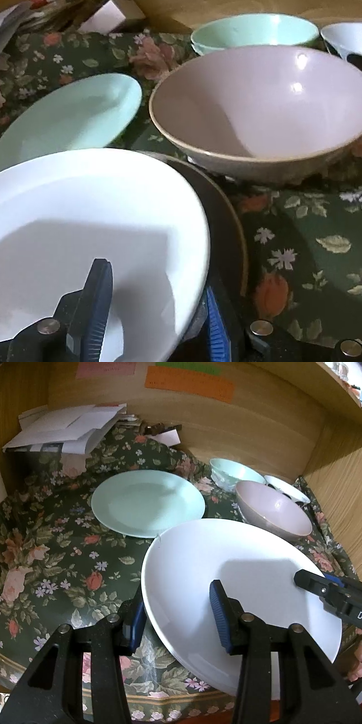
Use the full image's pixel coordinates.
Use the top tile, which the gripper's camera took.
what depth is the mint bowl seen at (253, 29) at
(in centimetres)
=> Roughly 35.2 cm
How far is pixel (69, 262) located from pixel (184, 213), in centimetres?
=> Roughly 6.0 cm
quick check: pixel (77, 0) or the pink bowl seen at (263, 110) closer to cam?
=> The pink bowl seen at (263, 110)
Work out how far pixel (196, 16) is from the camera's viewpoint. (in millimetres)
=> Roughly 375 mm
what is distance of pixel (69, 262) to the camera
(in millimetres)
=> Roughly 134 mm
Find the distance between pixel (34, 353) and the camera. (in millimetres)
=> Roughly 58 mm
